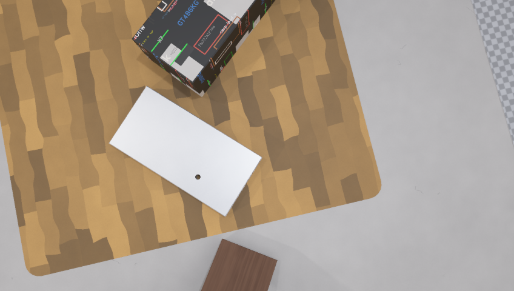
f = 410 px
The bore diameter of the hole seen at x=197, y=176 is 0.4 centimeters.
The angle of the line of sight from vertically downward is 6°.
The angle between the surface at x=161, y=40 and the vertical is 90°.
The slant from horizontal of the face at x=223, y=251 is 26°.
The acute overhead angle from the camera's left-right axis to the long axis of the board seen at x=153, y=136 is 32°.
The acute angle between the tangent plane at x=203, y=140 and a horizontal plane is 0°.
